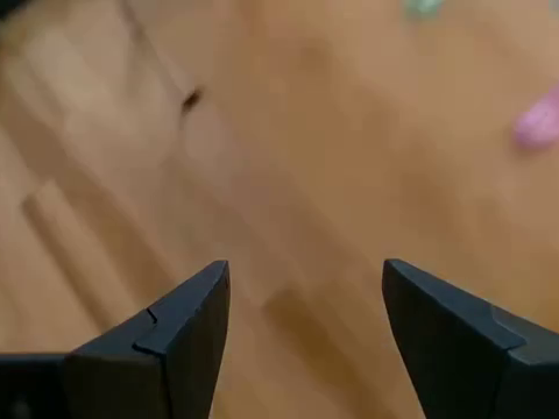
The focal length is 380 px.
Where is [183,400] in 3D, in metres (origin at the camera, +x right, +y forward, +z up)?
(-0.017, 0.067, -0.034)

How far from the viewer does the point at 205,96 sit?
0.780 ft

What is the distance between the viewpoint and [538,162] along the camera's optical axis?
21.1 cm

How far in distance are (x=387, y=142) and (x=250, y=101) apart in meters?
0.09

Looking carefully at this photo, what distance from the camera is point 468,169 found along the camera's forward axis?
0.700ft

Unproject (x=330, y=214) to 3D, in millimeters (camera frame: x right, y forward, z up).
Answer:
(28, 212, -3)

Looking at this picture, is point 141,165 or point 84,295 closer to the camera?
point 84,295

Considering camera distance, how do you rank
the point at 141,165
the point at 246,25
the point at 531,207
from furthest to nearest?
the point at 141,165, the point at 246,25, the point at 531,207

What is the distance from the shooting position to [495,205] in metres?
0.21

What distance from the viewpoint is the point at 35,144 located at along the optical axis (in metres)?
0.41

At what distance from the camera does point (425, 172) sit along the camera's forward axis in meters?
0.21

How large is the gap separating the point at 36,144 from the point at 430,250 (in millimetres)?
415

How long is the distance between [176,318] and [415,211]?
0.556ft

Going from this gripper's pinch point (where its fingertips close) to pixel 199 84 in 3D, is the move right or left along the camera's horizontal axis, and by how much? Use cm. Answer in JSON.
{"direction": "left", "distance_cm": 6.1}

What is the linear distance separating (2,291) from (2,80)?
24.6 cm

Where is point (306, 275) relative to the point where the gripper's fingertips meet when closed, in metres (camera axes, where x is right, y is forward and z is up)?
(0.016, 0.243, -0.043)

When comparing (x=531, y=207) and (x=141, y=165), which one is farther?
(x=141, y=165)

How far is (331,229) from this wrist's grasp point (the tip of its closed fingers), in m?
0.10

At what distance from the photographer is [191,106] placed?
0.41m

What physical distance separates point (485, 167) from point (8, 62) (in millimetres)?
516

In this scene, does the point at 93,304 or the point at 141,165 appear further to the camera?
the point at 141,165

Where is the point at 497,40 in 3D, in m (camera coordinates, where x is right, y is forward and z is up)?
(0.135, 0.232, 0.104)

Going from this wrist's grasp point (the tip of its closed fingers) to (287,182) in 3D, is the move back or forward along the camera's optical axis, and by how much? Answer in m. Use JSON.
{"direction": "forward", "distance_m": 0.110}

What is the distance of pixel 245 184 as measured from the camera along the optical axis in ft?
1.24

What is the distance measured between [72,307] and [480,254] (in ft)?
1.16

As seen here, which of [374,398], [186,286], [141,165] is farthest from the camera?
[141,165]

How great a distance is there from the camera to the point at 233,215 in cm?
37.2
